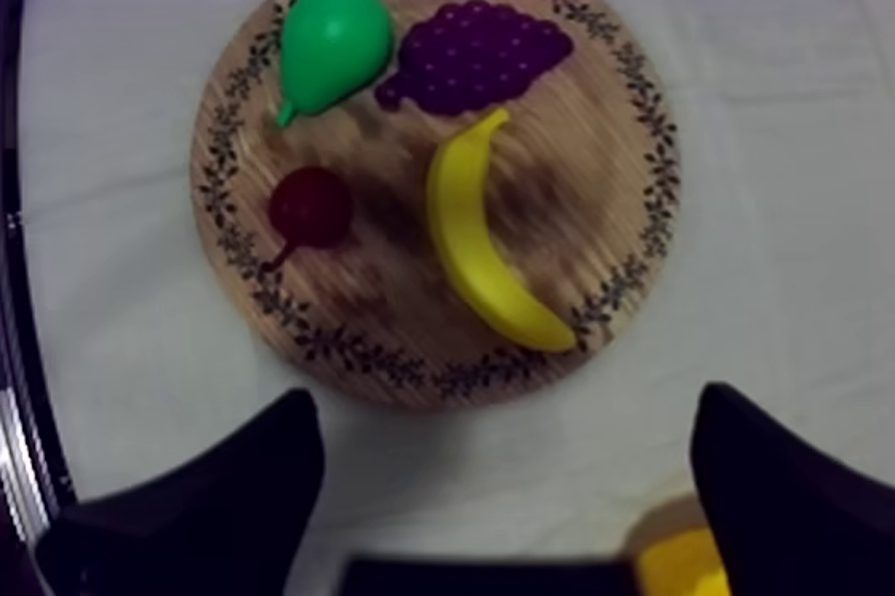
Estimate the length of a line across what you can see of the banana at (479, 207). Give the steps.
True size ≈ 12.4 cm
Edge pixels: (457, 134), (520, 344)
Size in the image = √((520 - 457)² + (344 - 134)²) = 219 px
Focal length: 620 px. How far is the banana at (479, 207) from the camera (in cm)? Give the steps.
Distance from the camera = focal length × true size / size in the image = 620 × 12.4 / 219 = 35.1 cm
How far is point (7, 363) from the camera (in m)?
0.295
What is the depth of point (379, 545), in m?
0.352
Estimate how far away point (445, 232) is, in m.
0.332
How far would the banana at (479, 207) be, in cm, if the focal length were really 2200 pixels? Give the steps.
Distance from the camera = focal length × true size / size in the image = 2200 × 12.4 / 219 = 124.6 cm
